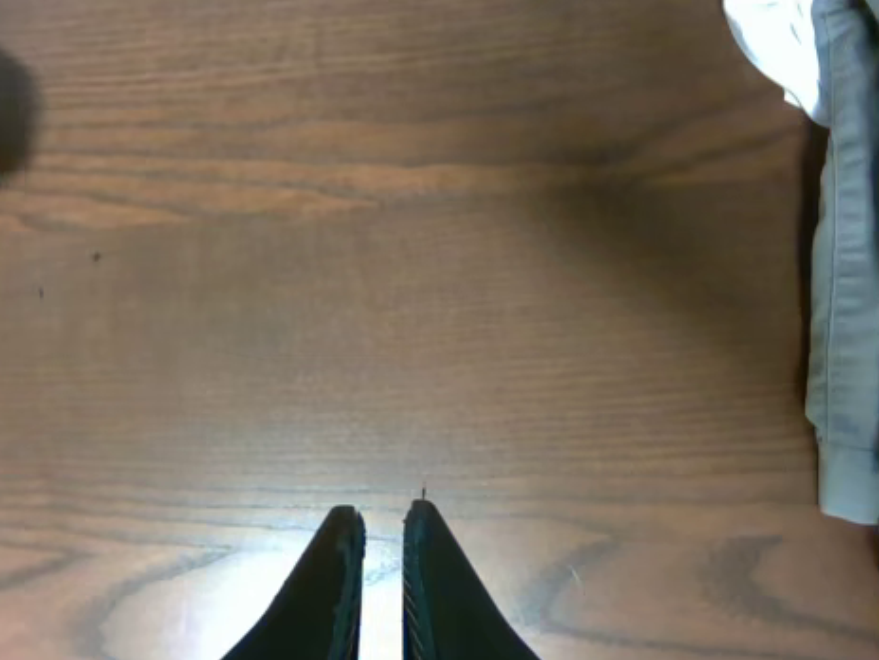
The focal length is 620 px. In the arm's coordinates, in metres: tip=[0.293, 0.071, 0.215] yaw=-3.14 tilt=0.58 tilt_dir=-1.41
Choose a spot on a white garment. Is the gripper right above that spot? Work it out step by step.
White garment: pixel (773, 25)
Going straight down, the gripper lands at: (430, 458)
Offset right in the picture ≈ 0.177 m
Offset up in the picture ≈ 0.221 m
Picture right, in the arm's axes = (cos(yaw), sin(yaw)) = (cos(-3.14), sin(-3.14)) = (-1.000, -0.002)
Picture up, in the arm's axes = (-sin(yaw), cos(yaw)) = (0.002, -1.000)
Move = offset right · picture right + offset up · picture up = 0.177 · (-1.000, -0.002) + 0.221 · (0.002, -1.000) = (-0.177, -0.221) m
New position = tip + move = (0.293, 0.071) + (-0.177, -0.221) = (0.116, -0.150) m
Distance to move = √((-0.177)² + (-0.221)²) = 0.283 m
Lined up (within 0.02 m)? 0.283 ≥ 0.02, so no
